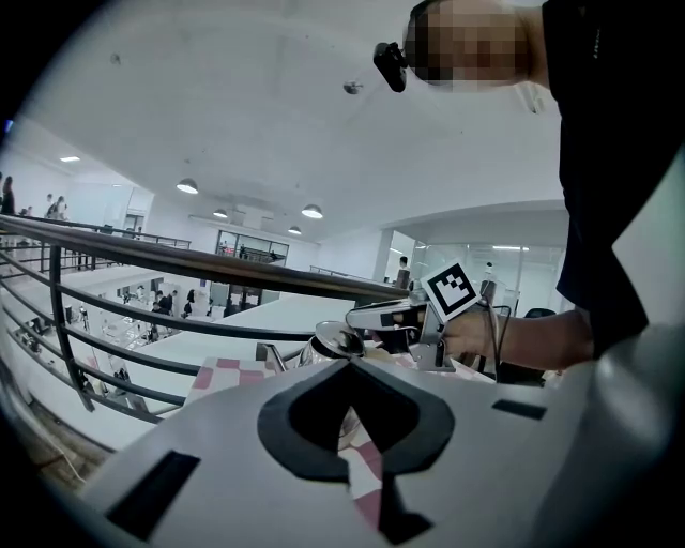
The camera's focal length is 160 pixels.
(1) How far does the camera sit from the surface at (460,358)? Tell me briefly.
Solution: Close to 4.7 ft.
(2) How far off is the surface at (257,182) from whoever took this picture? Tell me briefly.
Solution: 14.4 ft or so.
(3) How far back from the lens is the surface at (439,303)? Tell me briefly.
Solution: Approximately 0.6 ft.
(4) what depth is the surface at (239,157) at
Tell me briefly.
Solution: Roughly 10.6 ft from the viewpoint.
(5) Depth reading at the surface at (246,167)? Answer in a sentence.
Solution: The surface at (246,167) sits about 12.0 ft away.
